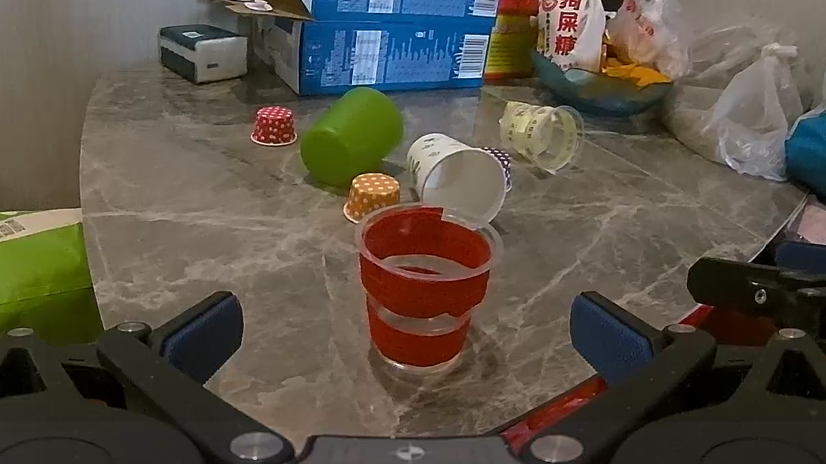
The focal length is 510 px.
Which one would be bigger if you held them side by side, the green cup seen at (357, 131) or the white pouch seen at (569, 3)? the white pouch
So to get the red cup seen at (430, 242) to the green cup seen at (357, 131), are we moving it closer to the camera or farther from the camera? farther
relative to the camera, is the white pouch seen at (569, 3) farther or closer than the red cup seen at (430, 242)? farther
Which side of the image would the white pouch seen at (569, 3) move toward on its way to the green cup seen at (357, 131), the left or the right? left
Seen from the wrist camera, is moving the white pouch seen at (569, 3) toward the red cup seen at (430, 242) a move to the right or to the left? left
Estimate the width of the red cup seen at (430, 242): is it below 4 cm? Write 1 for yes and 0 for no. 0
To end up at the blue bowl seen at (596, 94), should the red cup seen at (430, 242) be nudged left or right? right
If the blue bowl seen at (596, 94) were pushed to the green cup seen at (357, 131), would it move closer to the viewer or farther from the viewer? closer
